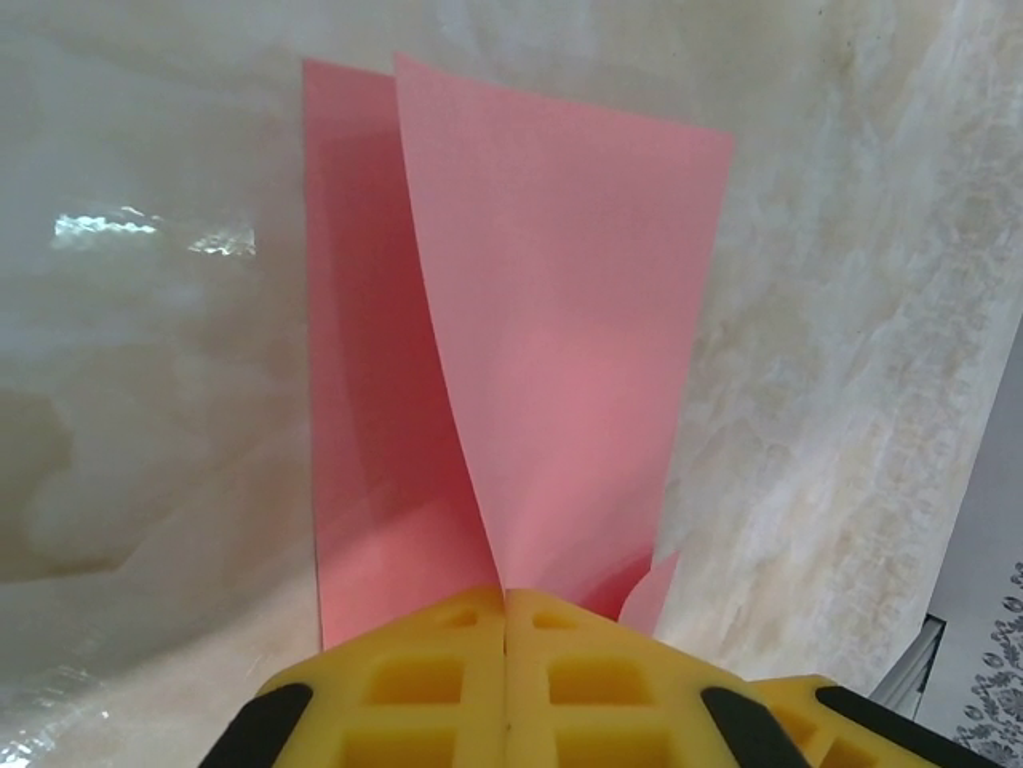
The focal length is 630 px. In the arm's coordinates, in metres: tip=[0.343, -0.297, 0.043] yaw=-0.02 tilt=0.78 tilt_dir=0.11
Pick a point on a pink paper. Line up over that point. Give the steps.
Pink paper: pixel (566, 216)
Going straight down, the gripper lands at: (403, 545)
Error right in the image ≈ 0.039 m
Error up in the image ≈ 0.054 m
Image right, in the arm's axes = (cos(yaw), sin(yaw)) = (cos(-0.02), sin(-0.02)) = (1.000, -0.020)
Image up, in the arm's axes = (-sin(yaw), cos(yaw)) = (0.020, 1.000)
Move = error right × image right + error up × image up = 0.039 × (1.000, -0.020) + 0.054 × (0.020, 1.000) = (0.040, 0.053) m
New position = tip + move = (0.343, -0.297) + (0.040, 0.053) = (0.383, -0.244) m
Distance to move = √(0.040² + 0.053²) = 0.066 m
Lined up to begin with (within 0.02 m)? 0.066 ≥ 0.02, so no
